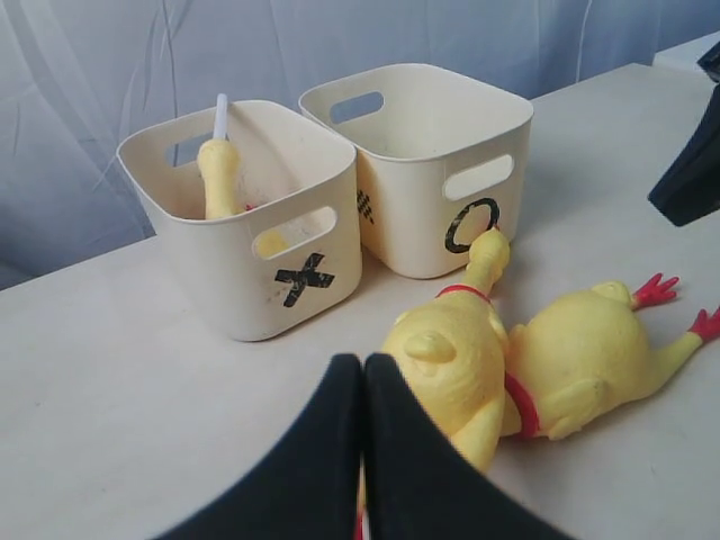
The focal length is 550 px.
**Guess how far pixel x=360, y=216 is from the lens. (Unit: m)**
~0.578 m

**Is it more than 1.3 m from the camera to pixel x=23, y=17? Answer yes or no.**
no

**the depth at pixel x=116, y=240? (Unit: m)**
~0.849 m

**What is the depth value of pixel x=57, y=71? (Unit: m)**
~0.689 m

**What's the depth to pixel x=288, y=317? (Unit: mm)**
~511 mm

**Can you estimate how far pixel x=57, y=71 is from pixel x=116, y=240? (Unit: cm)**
~26.1 cm

